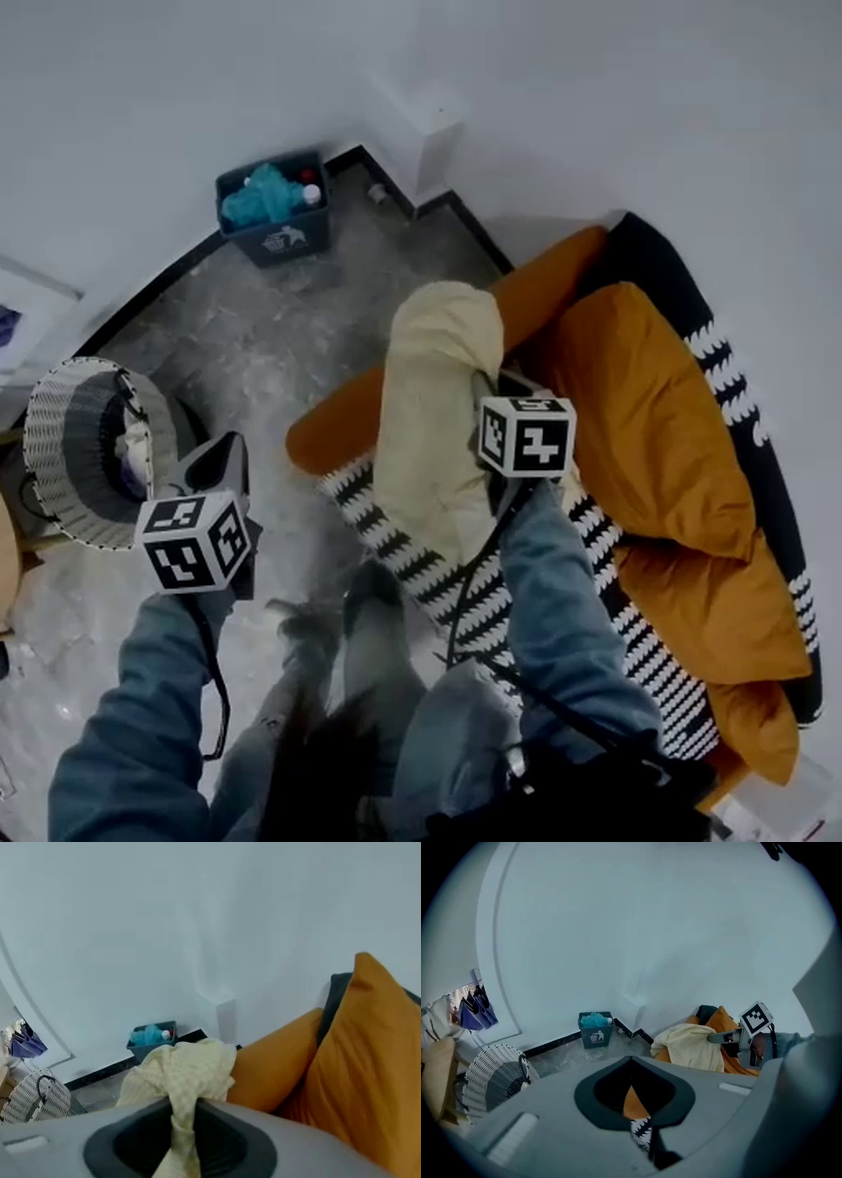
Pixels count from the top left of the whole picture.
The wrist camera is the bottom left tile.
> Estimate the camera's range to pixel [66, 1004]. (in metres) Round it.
Around 0.54 m.
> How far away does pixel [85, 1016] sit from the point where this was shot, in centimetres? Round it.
Close to 61 cm.
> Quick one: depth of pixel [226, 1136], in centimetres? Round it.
It's 6 cm away.
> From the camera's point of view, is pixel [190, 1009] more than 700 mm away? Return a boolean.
True
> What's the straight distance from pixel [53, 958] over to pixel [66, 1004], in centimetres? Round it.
Around 24 cm.
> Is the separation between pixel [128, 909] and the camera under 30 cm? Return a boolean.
False
